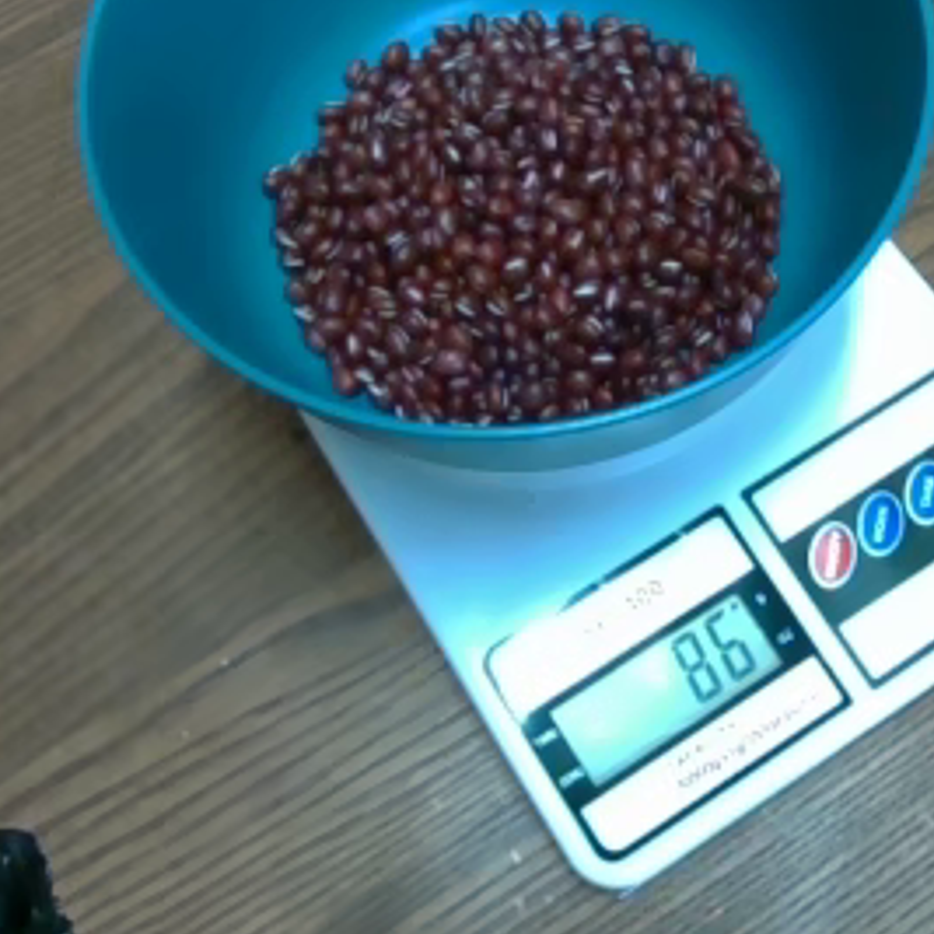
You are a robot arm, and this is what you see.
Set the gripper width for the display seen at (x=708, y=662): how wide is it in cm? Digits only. 2.1
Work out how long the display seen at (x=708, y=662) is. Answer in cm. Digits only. 5.3
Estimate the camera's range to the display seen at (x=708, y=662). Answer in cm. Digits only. 26.5
